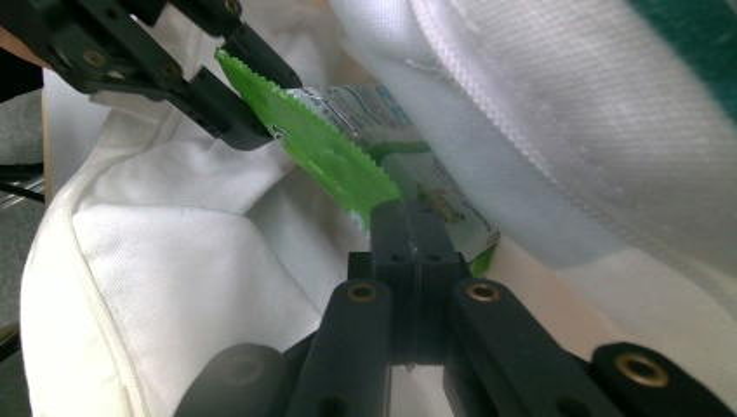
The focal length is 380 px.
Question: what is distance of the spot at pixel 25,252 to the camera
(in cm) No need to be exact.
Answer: 103 centimetres

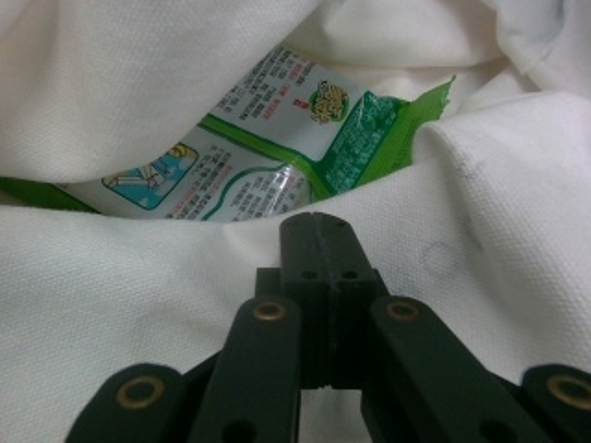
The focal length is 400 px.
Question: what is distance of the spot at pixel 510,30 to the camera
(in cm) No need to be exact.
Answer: 17 centimetres

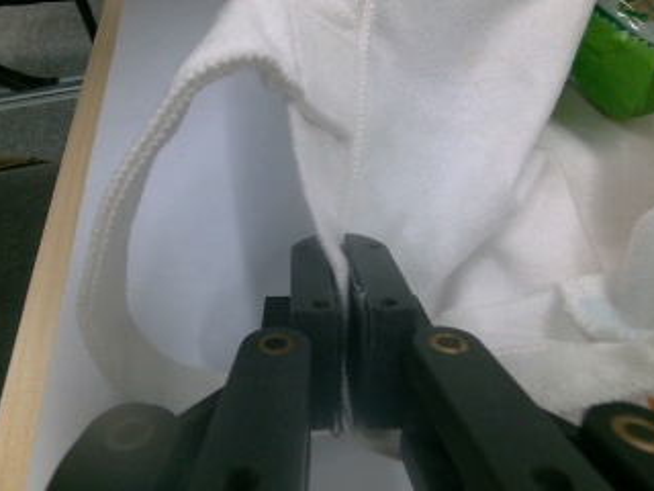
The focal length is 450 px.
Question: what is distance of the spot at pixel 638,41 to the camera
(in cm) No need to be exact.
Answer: 14 centimetres

